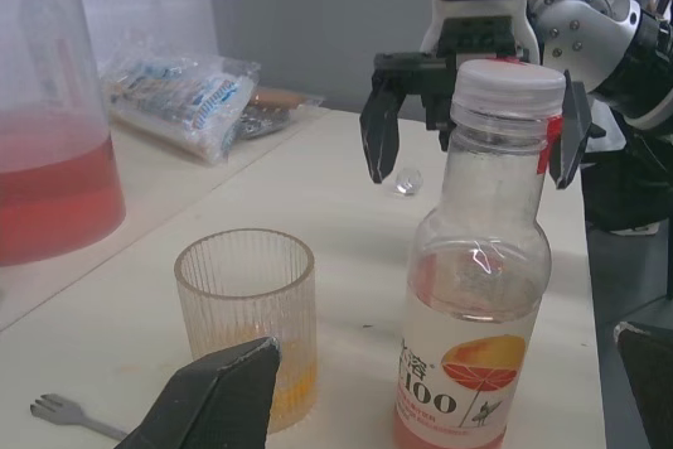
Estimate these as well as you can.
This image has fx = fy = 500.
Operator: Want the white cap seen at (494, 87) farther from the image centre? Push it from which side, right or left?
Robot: left
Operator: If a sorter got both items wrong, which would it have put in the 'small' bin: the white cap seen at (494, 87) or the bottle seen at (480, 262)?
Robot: the bottle
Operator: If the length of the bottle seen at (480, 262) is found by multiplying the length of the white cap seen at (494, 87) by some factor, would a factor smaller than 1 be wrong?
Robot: yes
